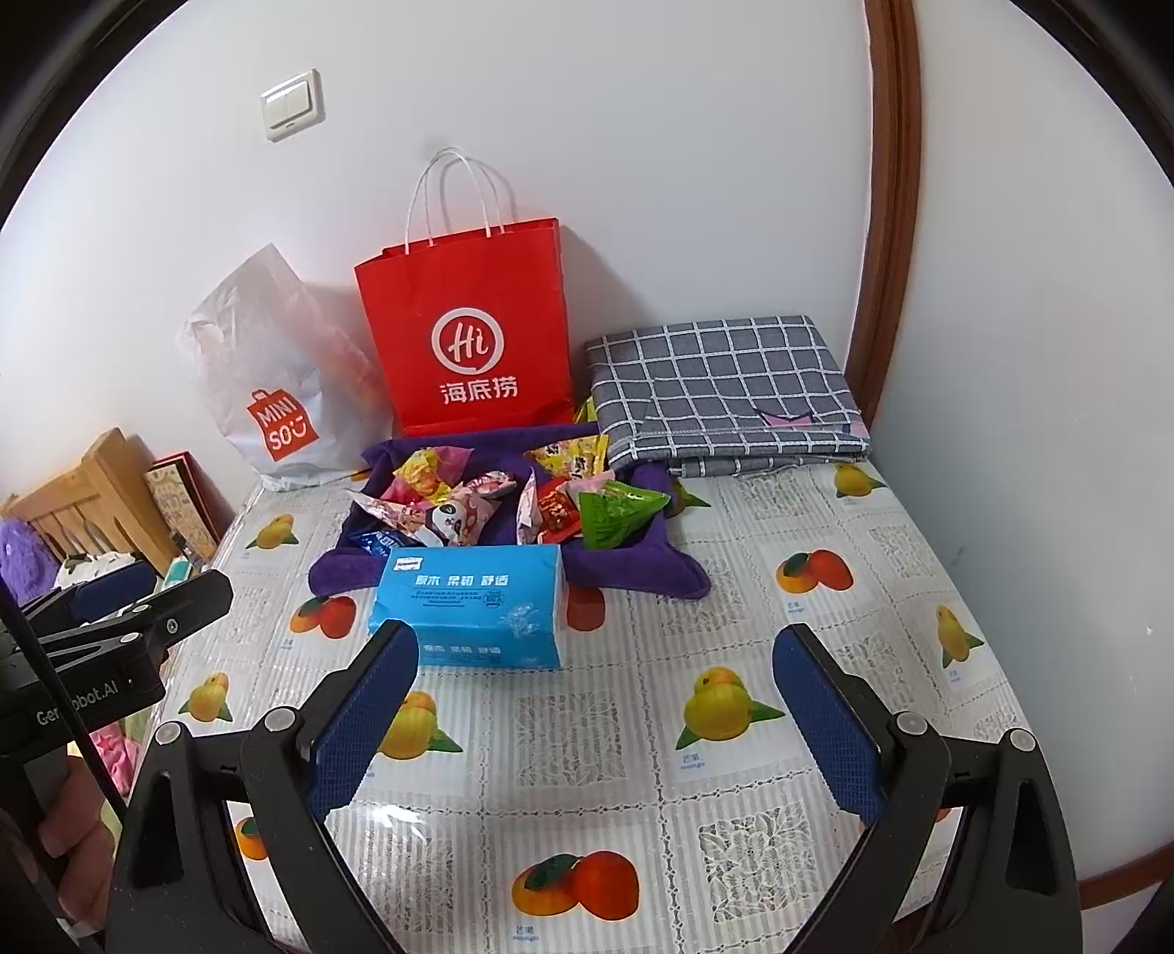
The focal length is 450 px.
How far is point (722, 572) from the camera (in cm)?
41.1
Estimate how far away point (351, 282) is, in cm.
50.1
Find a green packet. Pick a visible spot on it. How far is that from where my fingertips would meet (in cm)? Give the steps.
Where the fingertips would meet: pixel (600, 624), depth ≈ 12.9 cm
Green packet: pixel (617, 511), depth ≈ 40.2 cm
Ahead = object depth - fingertip depth = 40.2 - 12.9 = 27.3 cm
Right of the fingertips ≈ 1.8 cm
Down from the fingertips ≈ -2.6 cm
Total distance = √(ahead² + right² + down²) = √(27.3² + 1.8² + (-2.6)²) = 27.5 cm
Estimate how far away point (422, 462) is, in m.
0.46
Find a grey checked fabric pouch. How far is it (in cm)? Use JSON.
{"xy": [735, 395], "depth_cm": 54.5}
